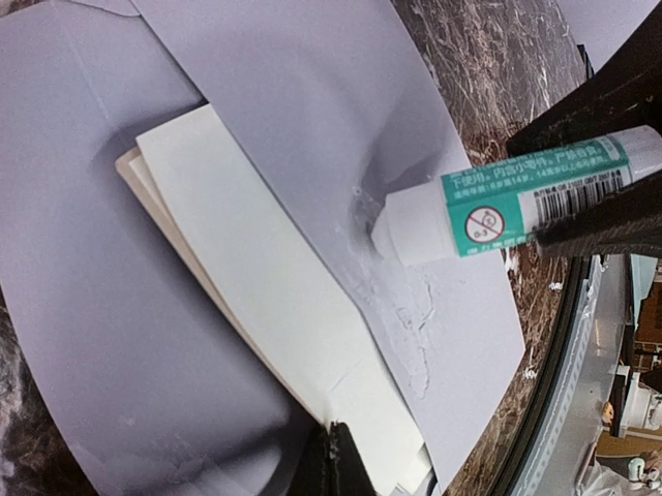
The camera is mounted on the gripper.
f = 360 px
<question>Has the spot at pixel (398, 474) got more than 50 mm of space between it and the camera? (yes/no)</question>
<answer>Yes.</answer>
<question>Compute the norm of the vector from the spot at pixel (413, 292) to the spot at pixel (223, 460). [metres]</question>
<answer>Approx. 0.077 m.</answer>
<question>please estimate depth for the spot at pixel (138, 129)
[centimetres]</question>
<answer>Approx. 6.6 cm.</answer>
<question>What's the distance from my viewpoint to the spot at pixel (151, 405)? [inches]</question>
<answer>Approx. 2.6 in.</answer>
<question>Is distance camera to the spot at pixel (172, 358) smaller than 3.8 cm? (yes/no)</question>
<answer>No.</answer>
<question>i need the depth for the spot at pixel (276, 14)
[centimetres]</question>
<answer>Approx. 8.5 cm.</answer>
